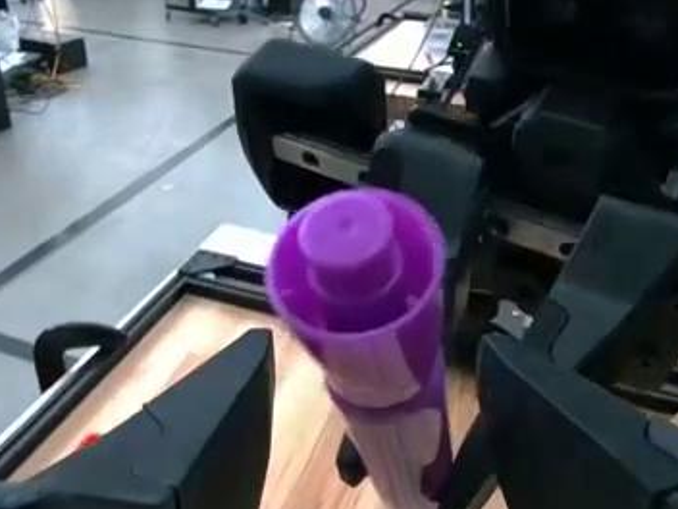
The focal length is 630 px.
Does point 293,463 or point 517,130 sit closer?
point 517,130

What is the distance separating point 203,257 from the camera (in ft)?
2.858

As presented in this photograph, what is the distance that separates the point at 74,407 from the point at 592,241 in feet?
2.005

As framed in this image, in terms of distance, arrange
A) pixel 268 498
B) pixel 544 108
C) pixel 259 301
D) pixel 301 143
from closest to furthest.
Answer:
1. pixel 544 108
2. pixel 301 143
3. pixel 268 498
4. pixel 259 301

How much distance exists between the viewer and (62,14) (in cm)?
561.0

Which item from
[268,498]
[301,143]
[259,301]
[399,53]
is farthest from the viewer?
[399,53]

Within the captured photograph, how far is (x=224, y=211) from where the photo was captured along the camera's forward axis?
285.6 centimetres

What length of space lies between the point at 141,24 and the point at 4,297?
166.11 inches

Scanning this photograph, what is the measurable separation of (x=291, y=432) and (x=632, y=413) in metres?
0.584

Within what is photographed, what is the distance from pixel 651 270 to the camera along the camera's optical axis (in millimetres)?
133

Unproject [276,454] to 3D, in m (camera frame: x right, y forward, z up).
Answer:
(-0.061, 0.608, -0.195)

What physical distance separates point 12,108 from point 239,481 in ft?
14.332

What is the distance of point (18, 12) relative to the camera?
4920 millimetres

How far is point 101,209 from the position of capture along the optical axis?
280.4 cm

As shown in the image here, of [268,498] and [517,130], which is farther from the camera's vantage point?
[268,498]

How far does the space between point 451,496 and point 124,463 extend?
0.081 m

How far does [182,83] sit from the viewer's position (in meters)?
4.546

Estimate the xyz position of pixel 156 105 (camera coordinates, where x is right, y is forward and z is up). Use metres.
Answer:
(-1.210, 4.123, 0.991)

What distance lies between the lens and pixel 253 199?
2.993 meters

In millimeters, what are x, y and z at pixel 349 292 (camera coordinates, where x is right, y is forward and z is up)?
(1, 66, -4)

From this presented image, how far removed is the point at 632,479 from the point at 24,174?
3430 mm

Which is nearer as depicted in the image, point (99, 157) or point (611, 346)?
point (611, 346)

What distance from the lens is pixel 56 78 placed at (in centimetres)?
441.3
